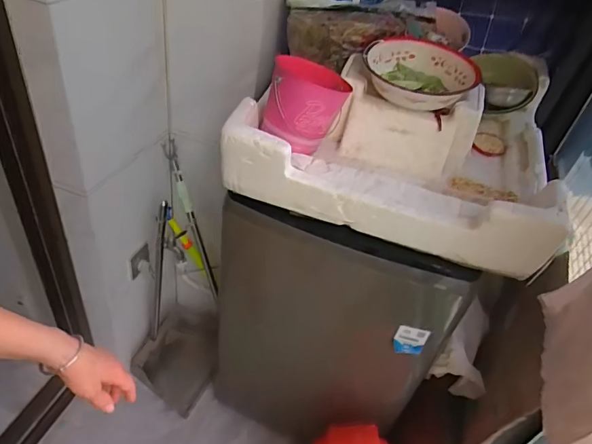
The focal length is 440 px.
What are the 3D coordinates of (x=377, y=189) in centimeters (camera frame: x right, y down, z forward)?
(15.0, -6.0, 80.1)

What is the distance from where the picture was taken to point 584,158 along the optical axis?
1181 millimetres

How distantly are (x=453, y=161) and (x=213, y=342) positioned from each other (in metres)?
1.041

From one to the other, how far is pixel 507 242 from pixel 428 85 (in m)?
0.376

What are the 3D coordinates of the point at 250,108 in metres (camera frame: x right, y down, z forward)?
(-0.083, -0.209, 0.807)

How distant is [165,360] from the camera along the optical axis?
1504 mm

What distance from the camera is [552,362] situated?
28.11 inches

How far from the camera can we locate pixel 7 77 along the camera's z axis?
829 mm

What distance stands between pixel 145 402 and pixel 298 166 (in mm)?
968

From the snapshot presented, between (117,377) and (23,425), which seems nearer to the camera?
(117,377)

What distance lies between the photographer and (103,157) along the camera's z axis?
1051mm

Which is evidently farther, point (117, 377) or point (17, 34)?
point (17, 34)

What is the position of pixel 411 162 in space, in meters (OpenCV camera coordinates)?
(0.229, -0.118, 0.865)

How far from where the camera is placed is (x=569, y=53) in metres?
1.049

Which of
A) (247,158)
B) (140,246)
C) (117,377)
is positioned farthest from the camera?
(140,246)

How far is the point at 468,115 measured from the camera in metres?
0.848

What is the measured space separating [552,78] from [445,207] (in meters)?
0.594

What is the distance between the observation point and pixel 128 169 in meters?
1.076

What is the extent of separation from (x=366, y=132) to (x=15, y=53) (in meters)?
0.668

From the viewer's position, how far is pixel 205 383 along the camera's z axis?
147.8cm

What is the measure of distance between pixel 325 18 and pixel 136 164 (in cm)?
56.3

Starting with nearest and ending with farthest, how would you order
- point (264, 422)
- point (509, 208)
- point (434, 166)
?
point (509, 208), point (434, 166), point (264, 422)

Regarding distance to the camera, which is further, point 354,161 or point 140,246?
point 140,246
